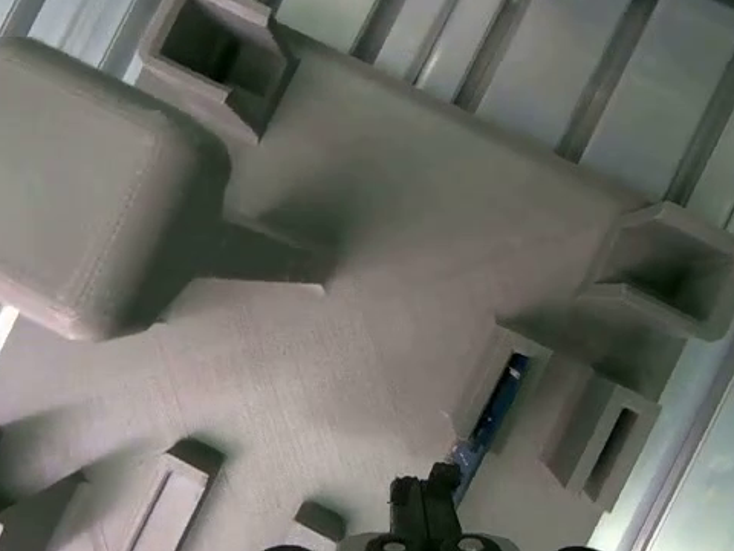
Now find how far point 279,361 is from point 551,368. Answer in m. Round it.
0.09 m.
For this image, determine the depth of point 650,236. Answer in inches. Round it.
7 in.
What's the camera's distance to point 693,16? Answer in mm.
203 mm.
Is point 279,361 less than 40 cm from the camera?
Yes.
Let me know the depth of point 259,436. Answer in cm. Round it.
21 cm.
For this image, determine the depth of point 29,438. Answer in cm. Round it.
21 cm.
